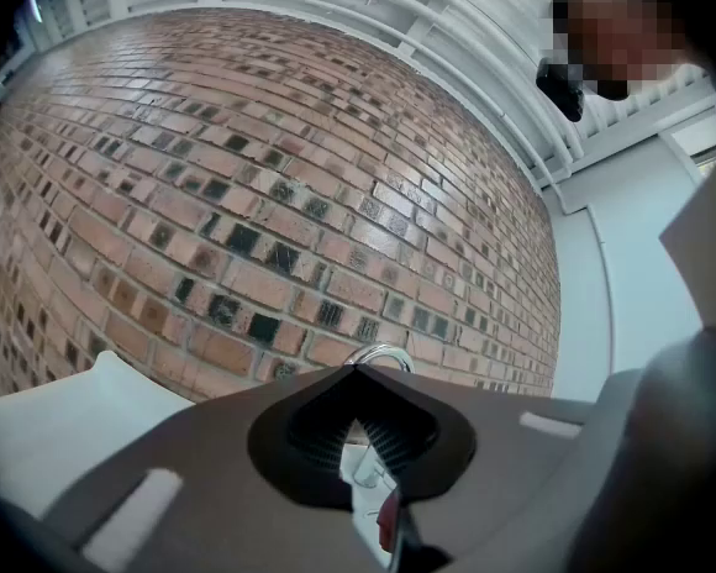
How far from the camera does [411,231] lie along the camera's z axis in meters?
0.429

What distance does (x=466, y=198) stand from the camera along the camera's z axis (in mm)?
549

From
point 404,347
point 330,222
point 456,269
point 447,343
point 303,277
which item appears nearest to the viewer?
point 303,277

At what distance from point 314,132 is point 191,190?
0.302 meters

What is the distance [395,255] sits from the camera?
403 millimetres

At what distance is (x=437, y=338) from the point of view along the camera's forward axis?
42.4 centimetres

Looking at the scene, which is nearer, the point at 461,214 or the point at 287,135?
the point at 287,135

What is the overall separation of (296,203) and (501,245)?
729 mm

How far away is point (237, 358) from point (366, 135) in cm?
59.3

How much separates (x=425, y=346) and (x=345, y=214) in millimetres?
342

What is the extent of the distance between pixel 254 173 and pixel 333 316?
1.050ft

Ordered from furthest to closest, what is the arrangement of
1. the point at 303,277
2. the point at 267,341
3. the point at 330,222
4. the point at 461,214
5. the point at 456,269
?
1. the point at 461,214
2. the point at 456,269
3. the point at 330,222
4. the point at 303,277
5. the point at 267,341

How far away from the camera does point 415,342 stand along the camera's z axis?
397mm

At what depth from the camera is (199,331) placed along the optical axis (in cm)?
24.0

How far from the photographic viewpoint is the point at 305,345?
1.009 feet

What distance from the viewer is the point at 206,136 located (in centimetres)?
25.9

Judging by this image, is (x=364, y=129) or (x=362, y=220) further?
(x=364, y=129)

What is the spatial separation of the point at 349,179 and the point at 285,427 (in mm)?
436

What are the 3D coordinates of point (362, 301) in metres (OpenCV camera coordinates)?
(0.008, 0.030, 0.358)

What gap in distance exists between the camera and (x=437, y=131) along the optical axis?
0.562m

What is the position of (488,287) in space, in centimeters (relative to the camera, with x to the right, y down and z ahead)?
(41.8, 0.5, 53.4)

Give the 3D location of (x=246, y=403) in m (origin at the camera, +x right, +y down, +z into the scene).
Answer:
(-0.046, 0.049, 0.064)

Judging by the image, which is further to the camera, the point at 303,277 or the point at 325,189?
the point at 325,189
